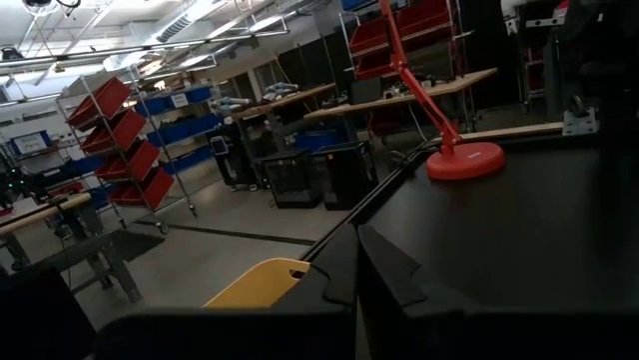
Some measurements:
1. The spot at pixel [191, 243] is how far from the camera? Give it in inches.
120.5 inches
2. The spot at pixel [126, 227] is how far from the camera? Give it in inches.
164.2 inches
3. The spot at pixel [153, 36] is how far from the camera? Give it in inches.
192.3 inches
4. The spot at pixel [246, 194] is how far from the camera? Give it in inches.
161.6 inches
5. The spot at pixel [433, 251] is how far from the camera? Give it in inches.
16.4 inches
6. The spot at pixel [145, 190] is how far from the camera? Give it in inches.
134.6 inches
